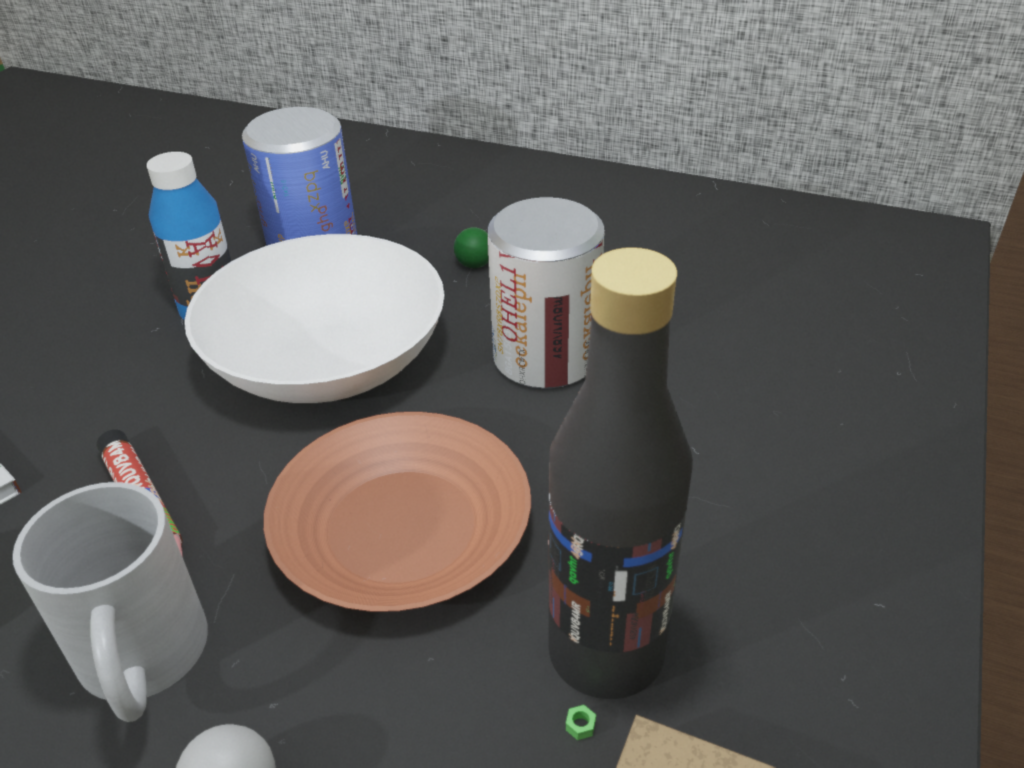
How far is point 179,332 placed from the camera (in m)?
0.698

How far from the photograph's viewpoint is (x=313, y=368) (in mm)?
656

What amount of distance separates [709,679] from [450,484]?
190 millimetres

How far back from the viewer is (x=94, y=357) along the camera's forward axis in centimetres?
67.8

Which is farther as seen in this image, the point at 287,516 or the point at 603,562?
the point at 287,516

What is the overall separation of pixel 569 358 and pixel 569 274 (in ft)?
0.219

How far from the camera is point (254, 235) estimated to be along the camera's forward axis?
0.801m

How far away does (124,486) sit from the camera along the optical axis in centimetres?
45.8

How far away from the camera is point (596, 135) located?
878 millimetres

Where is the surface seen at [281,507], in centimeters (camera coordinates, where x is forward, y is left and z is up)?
(53.5, 13.2, -7.0)

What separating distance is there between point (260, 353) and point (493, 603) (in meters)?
0.273

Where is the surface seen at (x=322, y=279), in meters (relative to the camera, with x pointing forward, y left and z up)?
(0.706, 0.143, 0.079)

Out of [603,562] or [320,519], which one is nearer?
[603,562]

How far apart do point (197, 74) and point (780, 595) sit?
830 millimetres

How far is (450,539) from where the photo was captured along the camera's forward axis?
21.07 inches

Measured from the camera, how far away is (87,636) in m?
0.430

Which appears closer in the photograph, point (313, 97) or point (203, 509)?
point (203, 509)

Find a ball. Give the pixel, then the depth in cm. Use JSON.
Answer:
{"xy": [472, 247], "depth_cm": 73.2}
